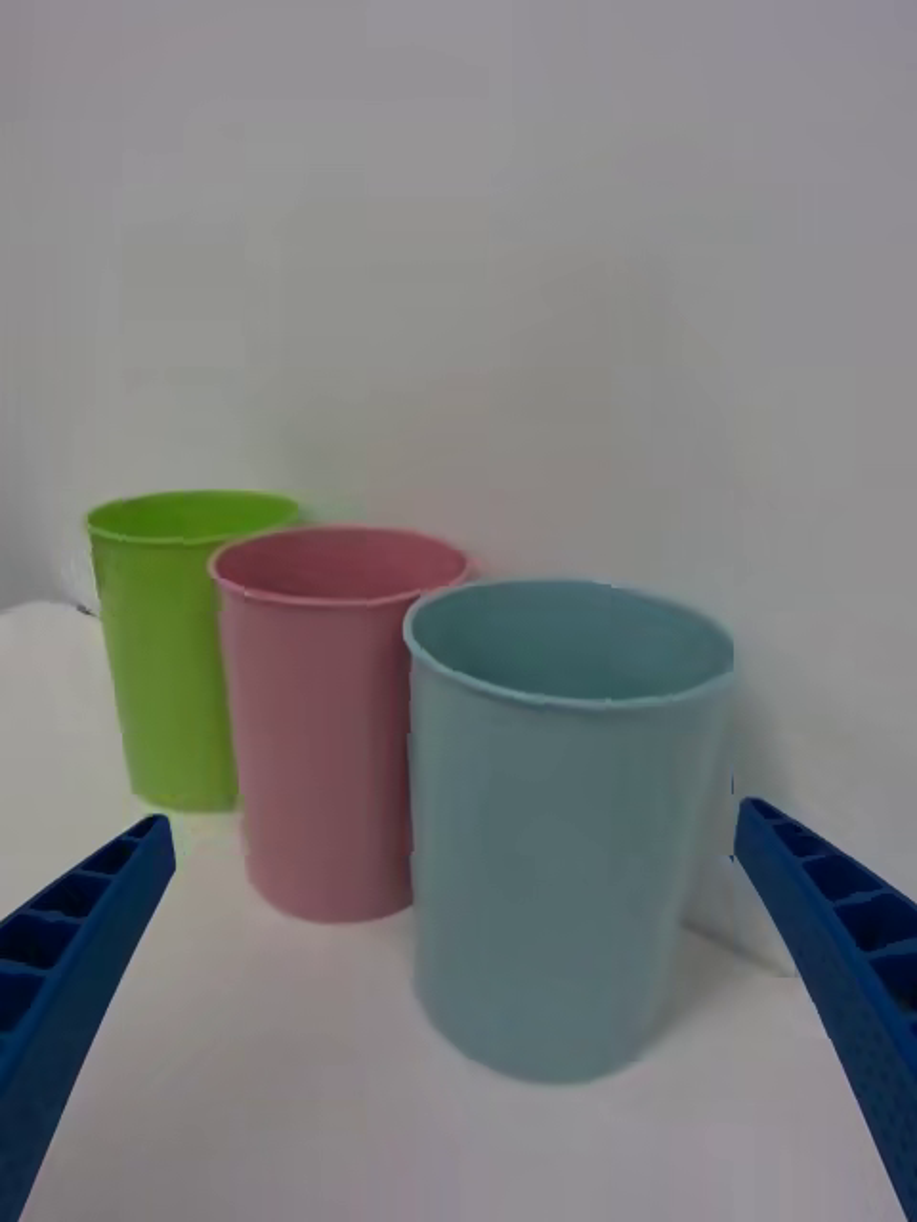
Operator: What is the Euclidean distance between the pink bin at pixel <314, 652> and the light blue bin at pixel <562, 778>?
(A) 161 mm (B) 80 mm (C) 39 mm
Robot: (A)
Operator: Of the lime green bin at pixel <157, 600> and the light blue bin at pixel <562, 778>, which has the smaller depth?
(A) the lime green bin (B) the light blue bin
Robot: (B)
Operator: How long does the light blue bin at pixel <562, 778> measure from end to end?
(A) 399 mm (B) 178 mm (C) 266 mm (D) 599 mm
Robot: (C)
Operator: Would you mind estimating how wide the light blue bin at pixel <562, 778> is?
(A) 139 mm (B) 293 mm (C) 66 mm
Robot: (A)
